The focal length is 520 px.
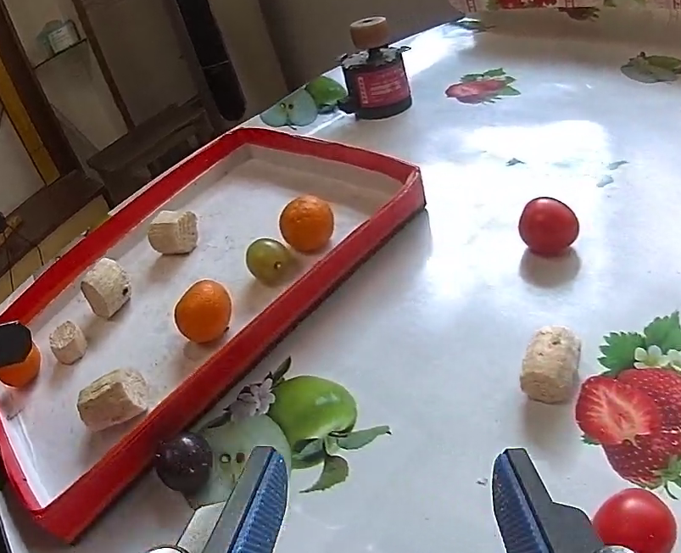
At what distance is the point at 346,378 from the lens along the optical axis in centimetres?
25.4

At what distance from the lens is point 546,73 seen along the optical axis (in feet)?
1.569

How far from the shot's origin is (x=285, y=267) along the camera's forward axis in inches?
12.43

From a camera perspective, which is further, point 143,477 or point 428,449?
point 143,477

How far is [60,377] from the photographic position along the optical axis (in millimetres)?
310

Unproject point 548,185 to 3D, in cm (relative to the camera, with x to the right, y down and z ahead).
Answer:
(13.8, -6.4, 33.0)

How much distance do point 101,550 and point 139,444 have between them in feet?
0.195

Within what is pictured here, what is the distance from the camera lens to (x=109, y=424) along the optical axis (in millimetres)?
256

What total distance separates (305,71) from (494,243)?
2.119 m

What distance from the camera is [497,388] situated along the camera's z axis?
0.739 feet

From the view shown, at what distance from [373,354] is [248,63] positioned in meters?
1.954

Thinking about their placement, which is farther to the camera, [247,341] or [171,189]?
[171,189]

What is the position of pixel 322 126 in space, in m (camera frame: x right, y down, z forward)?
(-0.018, -0.144, 0.489)

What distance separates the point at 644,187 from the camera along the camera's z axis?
0.304 metres

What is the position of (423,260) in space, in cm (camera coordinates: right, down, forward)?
(4.9, -0.9, 30.5)

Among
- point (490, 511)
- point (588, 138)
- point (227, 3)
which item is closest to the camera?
point (490, 511)

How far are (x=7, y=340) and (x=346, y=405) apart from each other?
160 mm

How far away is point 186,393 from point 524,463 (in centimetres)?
17.8

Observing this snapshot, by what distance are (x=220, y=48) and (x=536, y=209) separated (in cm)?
189.7

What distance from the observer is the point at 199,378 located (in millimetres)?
241

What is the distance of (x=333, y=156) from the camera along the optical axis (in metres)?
0.385

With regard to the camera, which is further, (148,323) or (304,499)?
(148,323)

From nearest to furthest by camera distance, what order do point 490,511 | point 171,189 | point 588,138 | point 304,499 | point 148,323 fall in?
point 490,511, point 304,499, point 148,323, point 588,138, point 171,189
